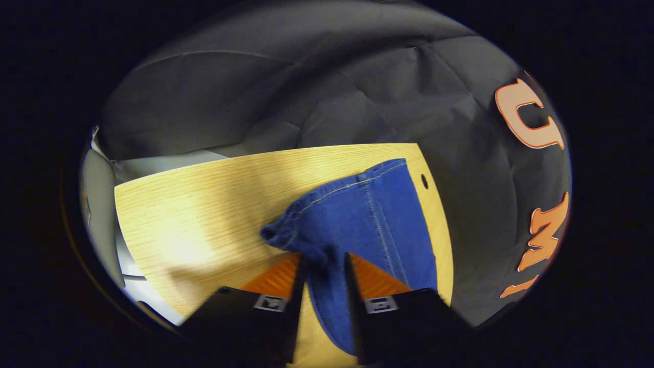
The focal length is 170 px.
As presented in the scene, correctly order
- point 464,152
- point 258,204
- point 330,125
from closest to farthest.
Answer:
point 258,204, point 464,152, point 330,125

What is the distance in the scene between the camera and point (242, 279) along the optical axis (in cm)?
11.1

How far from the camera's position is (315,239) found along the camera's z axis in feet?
0.553

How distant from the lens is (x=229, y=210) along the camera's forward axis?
0.427 ft

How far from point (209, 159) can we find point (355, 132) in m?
0.894

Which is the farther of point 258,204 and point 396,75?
point 396,75

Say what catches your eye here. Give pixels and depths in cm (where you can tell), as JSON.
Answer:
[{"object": "pale wooden tabletop", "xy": [204, 204], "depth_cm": 11.6}, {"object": "blue denim jeans", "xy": [368, 219]}]

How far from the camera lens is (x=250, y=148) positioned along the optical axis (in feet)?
3.080

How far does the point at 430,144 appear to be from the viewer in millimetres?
582

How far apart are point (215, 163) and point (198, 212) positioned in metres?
0.057

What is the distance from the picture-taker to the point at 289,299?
0.065m

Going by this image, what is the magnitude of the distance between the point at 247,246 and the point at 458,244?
0.866m

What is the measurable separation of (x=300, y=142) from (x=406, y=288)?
97.1cm

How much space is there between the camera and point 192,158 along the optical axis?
0.736 metres

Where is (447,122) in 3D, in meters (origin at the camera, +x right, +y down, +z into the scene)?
(0.480, -0.294, 0.472)

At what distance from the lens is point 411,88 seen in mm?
484

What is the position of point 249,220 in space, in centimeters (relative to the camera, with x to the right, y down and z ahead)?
(-7.3, 3.5, 13.9)

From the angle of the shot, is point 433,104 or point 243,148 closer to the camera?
point 433,104
